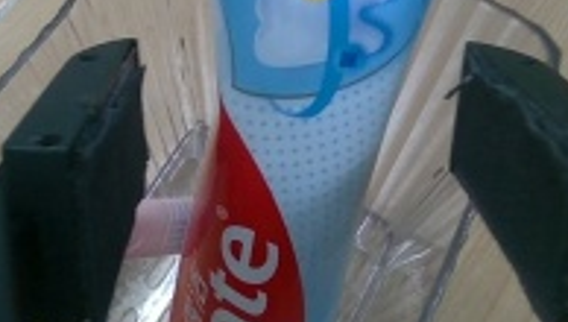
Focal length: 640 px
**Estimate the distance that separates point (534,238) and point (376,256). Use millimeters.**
about 118 millimeters

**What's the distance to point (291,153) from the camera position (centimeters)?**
about 9.3 centimeters

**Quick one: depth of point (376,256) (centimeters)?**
about 20.1 centimeters

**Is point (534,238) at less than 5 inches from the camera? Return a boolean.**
true

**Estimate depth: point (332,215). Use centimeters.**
about 9.0 centimeters

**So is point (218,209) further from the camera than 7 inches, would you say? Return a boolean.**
false

